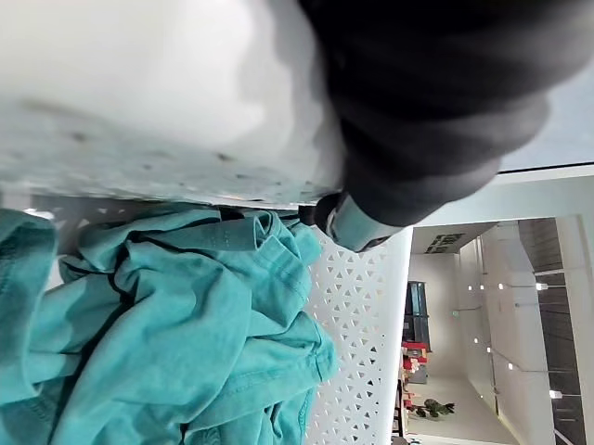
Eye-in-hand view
Taking depth into account, point (39, 166) and point (126, 348) are 86 millimeters apart.
The estimated distance from point (279, 164) to point (216, 225) is 91 millimeters.
Measured from the camera, the closer of point (212, 324) and point (279, 164) is point (279, 164).
